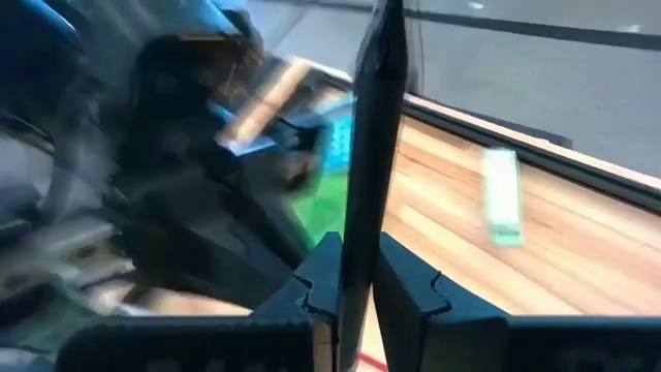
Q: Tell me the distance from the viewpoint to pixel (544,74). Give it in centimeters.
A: The camera is 142.9cm from pixel (544,74).
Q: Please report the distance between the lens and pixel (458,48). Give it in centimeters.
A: Somewhere near 174.4cm.
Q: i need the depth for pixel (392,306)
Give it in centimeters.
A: 8.2cm or so.
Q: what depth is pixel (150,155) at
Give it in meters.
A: The camera is 0.141m from pixel (150,155).
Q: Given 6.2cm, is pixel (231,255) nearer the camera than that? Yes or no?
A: no
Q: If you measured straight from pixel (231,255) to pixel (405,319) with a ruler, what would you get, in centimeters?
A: Around 7.5cm.
